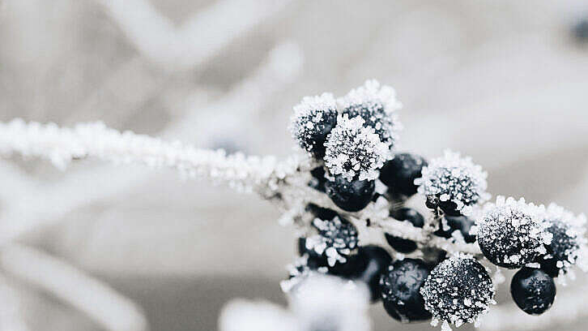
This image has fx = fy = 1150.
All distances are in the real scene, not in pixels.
> Work out how far the point at (x=169, y=153) is from the point at (x=397, y=209).
About 2.5cm, straight-line.
> Work out how far the berry cluster located at (x=429, y=227) is from the dark blue berry located at (x=405, y=290).
About 0.7cm, straight-line.
> Work out how far the point at (x=344, y=305) is from the point at (x=242, y=322).
About 0.9cm, straight-line.
> Now determine: the point at (x=169, y=153) or the point at (x=242, y=322), which is farther from the camera?
Farther: the point at (x=169, y=153)
> Verify: the berry cluster located at (x=429, y=227) has smaller depth from the camera than the point at (x=344, y=305). True or false?
False
